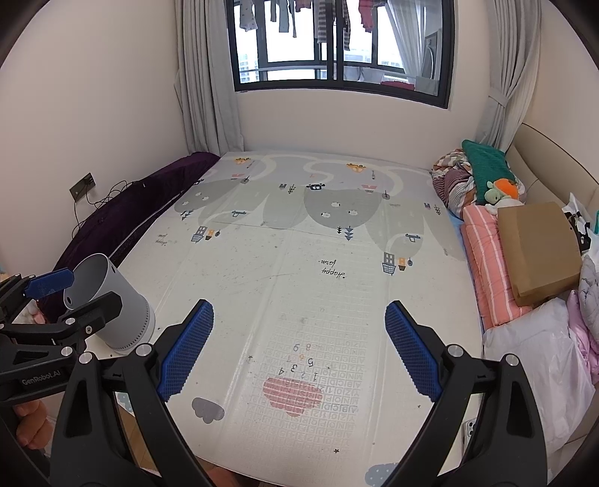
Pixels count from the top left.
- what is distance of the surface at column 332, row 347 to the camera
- 61.3 centimetres.
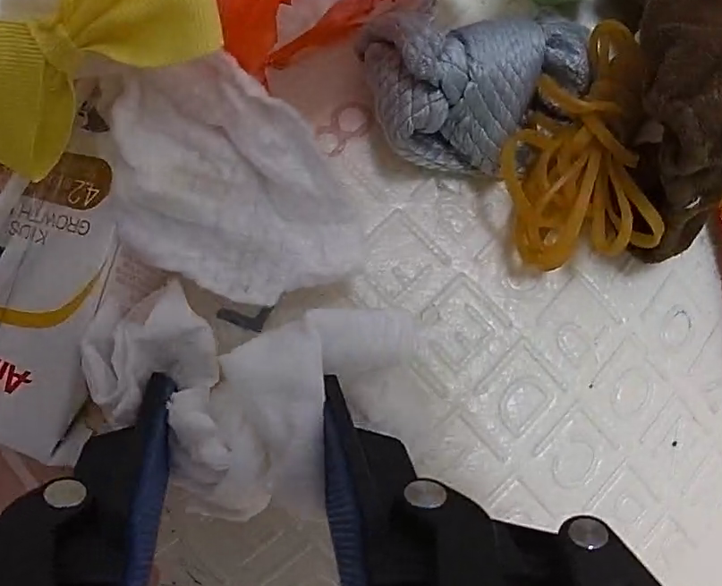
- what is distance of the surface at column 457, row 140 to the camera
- 12.6 centimetres.
